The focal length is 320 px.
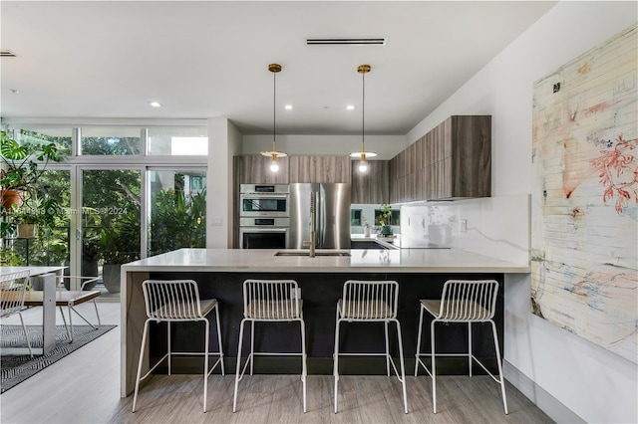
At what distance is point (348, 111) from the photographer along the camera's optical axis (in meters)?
4.16

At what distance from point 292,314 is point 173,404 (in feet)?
3.40

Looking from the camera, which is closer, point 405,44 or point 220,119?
point 405,44

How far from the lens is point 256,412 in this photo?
2.12 meters

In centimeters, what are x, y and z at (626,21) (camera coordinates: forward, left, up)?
(156, -149, 92)

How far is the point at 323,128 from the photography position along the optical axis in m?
5.00

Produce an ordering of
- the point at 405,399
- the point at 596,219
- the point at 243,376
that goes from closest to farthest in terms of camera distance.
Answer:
the point at 596,219 → the point at 405,399 → the point at 243,376

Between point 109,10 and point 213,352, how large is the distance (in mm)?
2569

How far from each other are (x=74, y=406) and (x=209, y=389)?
0.89 m

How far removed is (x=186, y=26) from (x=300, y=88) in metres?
1.32

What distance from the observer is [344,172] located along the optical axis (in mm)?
4840

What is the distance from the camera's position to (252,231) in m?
4.75

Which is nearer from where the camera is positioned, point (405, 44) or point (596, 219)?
point (596, 219)

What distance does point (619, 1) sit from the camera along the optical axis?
62.7 inches

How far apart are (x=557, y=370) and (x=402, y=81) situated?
2.66m

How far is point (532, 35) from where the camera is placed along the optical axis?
7.39ft

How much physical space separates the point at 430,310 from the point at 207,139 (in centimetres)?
377

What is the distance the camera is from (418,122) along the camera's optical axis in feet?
15.3

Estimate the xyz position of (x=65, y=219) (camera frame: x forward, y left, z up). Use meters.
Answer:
(4.75, 3.75, -0.11)

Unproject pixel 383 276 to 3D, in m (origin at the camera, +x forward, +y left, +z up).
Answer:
(2.58, -0.52, -0.52)

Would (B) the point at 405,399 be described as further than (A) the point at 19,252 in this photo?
No

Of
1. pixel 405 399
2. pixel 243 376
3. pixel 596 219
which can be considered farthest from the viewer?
pixel 243 376

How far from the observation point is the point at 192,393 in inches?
92.7
